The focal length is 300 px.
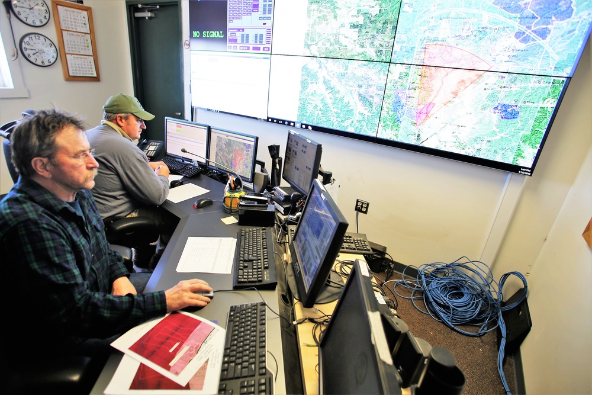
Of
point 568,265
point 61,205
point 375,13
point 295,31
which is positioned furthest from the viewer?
point 295,31

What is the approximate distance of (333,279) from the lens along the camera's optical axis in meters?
1.32

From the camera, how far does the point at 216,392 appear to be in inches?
30.8

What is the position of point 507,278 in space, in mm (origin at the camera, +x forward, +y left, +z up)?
(2236, -1583, -608)

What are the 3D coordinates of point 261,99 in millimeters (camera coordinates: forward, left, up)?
(3035, 352, 994)

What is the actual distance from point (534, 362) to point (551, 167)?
1207mm

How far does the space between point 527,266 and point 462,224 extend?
0.50m

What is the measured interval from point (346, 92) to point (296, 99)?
51 centimetres

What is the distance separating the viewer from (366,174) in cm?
269

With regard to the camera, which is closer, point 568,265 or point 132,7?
point 568,265

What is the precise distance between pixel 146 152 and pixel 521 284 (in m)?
3.29

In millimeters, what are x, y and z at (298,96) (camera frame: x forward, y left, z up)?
(2797, -19, 944)

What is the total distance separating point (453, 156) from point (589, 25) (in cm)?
98

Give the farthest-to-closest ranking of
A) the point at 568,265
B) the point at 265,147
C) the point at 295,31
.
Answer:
the point at 265,147
the point at 295,31
the point at 568,265

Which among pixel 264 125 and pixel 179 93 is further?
pixel 179 93

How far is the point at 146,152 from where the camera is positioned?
2879 mm

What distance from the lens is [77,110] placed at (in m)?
3.50

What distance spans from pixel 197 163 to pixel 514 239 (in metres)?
2.61

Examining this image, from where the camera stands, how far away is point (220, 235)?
5.23 feet

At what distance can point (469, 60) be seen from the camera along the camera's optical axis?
2.03 m

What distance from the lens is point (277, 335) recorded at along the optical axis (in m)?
1.01

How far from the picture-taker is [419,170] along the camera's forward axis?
2443 mm
